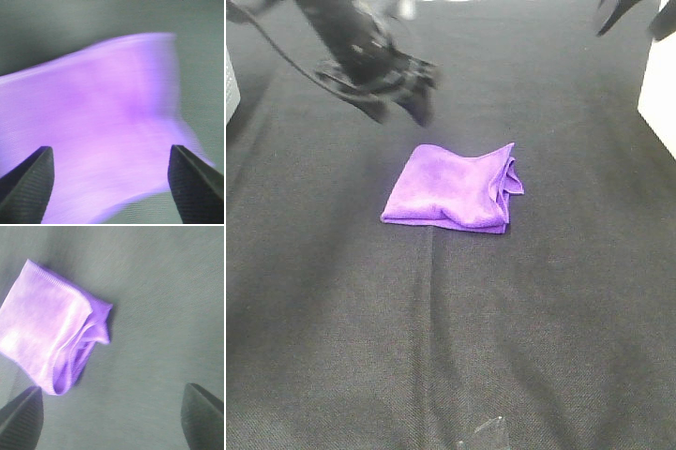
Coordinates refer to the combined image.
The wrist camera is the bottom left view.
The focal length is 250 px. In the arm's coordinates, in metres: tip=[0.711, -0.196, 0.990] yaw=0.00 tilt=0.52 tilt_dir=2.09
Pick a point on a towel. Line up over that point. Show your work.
Towel: at (45, 343)
Where the gripper would land: (153, 375)
Error right in the picture ~ -0.158 m
Error up in the picture ~ 0.044 m
Picture right, in the arm's axes = (cos(yaw), sin(yaw)) = (cos(0.00), sin(0.00)) = (1.000, 0.000)
Picture up, in the arm's axes = (-sin(yaw), cos(yaw)) = (0.000, 1.000)
Move = error right * picture right + error up * picture up = -0.158 * (1.000, 0.000) + 0.044 * (0.000, 1.000) = (-0.158, 0.044) m
Goal = tip + move = (0.711, -0.196) + (-0.158, 0.044) = (0.553, -0.152) m
Length of the move = sqrt((-0.158)**2 + 0.044**2) = 0.164 m
Lined up before the move (within 0.02 m)? 0.164 >= 0.02, so no
